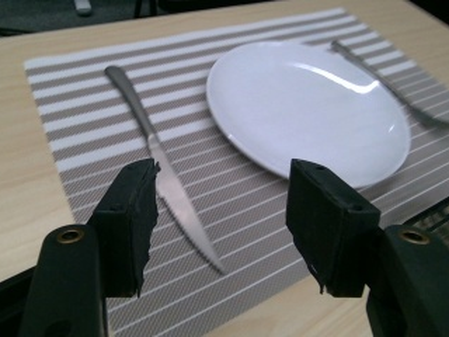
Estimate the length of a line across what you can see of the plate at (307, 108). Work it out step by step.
Physical span ≈ 19.8 cm
Edges: (207, 90), (411, 138)
Span in pixels = √((411 - 207)² + (138 - 90)²) = 210 px
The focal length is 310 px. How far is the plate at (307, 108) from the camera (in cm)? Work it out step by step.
Depth = focal length · physical span / span in pixels = 310 · 19.8 / 210 = 29.2 cm
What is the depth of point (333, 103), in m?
0.322
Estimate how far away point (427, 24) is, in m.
0.471
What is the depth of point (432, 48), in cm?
42.8
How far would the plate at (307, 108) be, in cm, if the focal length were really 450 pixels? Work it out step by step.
Depth = focal length · physical span / span in pixels = 450 · 19.8 / 210 = 42.4 cm
